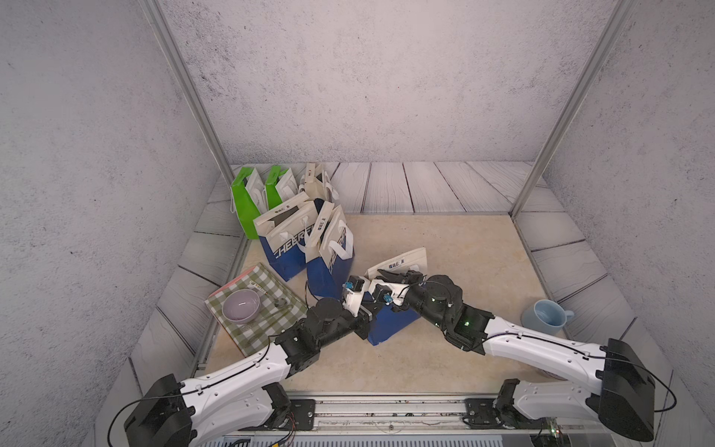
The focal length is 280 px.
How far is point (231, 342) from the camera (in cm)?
87.2
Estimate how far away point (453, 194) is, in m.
1.199
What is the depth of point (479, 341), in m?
0.534
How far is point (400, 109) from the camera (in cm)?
92.8
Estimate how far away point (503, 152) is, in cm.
104.7
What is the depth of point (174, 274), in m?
0.793
